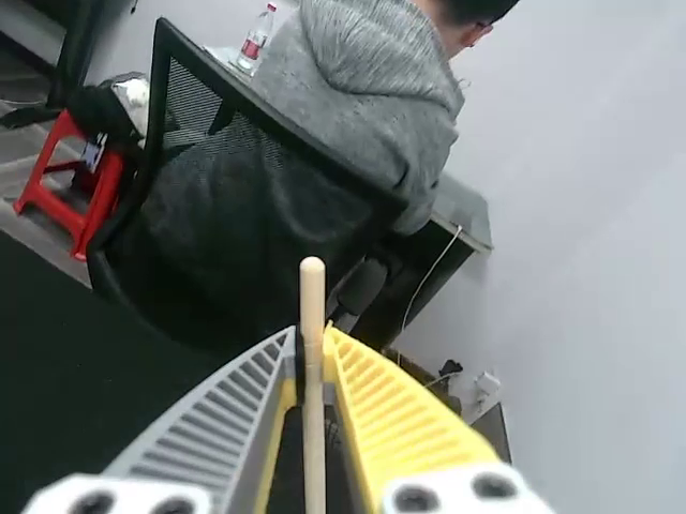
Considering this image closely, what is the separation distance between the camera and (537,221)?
164.0 cm

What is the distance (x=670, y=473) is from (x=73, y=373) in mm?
1005

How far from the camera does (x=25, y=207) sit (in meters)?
1.61

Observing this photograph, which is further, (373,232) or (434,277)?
(434,277)

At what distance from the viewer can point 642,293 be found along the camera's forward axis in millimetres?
1216

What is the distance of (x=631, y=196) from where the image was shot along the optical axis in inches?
59.25

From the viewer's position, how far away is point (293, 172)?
743 millimetres

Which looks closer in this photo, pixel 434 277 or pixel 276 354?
pixel 276 354

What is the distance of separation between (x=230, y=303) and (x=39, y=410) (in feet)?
1.50

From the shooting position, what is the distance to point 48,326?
50.7cm

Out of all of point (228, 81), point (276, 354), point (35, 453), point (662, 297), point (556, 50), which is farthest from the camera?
point (556, 50)

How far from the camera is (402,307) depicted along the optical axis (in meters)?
1.73

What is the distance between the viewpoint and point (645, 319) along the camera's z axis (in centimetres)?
115.4

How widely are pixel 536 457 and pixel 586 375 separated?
0.793ft

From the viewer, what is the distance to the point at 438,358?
1836 millimetres

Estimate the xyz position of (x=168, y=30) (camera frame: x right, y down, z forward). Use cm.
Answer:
(-24.1, -32.7, 72.6)

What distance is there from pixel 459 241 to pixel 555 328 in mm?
383

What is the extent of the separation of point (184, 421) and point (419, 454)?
0.142ft

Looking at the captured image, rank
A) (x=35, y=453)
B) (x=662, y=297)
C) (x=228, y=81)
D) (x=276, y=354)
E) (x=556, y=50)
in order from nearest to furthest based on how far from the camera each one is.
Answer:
(x=276, y=354), (x=35, y=453), (x=228, y=81), (x=662, y=297), (x=556, y=50)

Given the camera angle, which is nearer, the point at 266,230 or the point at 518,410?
the point at 266,230

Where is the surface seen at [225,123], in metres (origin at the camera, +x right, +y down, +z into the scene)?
(-0.166, -0.200, 0.766)

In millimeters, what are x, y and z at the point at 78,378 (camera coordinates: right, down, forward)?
(-247, 125, 479)

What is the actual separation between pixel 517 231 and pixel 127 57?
68.60 inches
